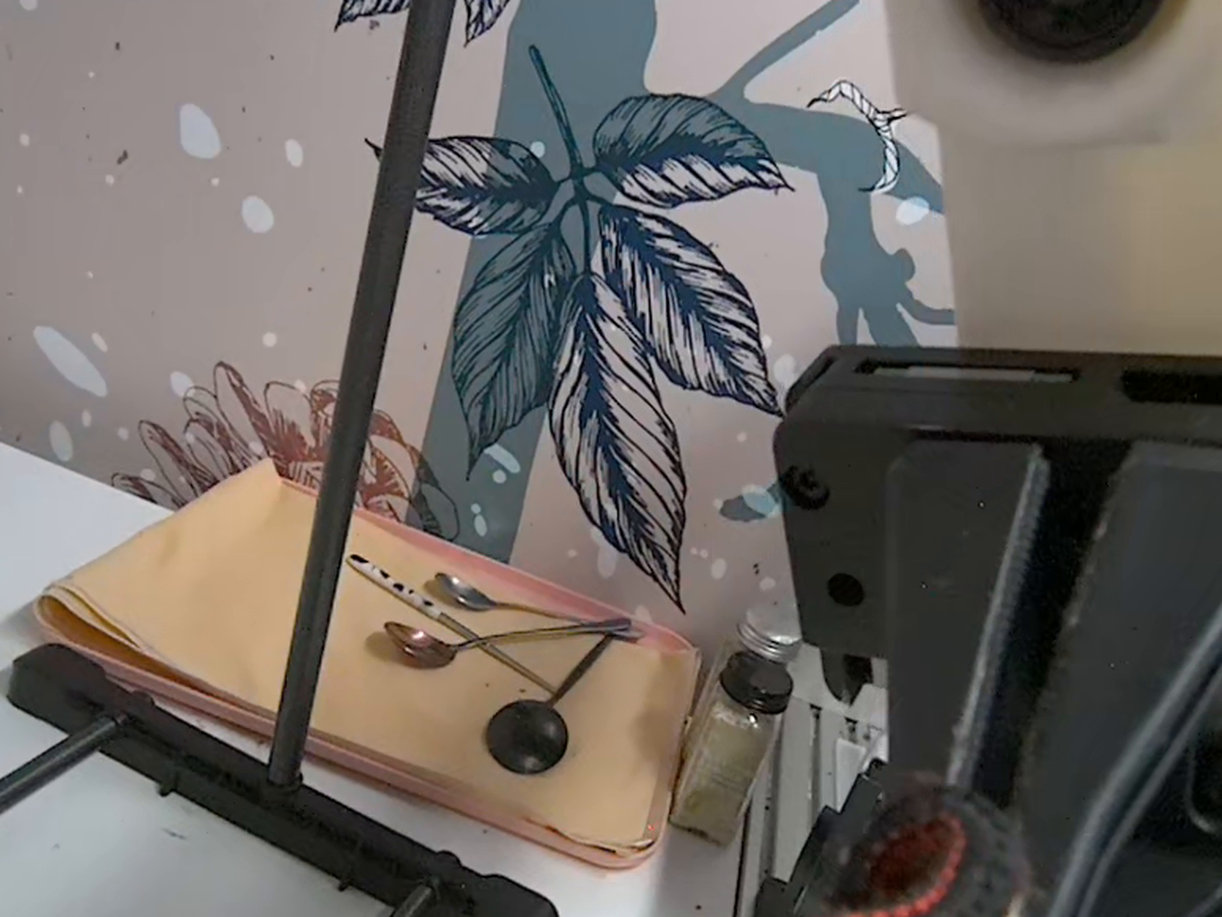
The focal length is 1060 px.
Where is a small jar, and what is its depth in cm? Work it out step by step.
Pixel: (736, 722)
Edges: (691, 832), (762, 655)
Size in the image = √((762 - 691)² + (832 - 655)²) = 191 px
Physical size ≈ 11.2 cm
Depth = focal length · physical size / size in the image = 1060 · 11.2 / 191 = 62.2 cm
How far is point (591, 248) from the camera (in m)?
0.733
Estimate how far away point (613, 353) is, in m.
0.759
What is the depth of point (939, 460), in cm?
14.5
